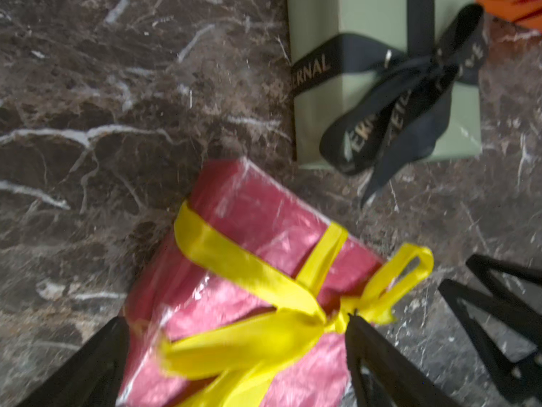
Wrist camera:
The satin yellow bow at [248, 340] is located 42 millimeters from the end effector's fingertips.
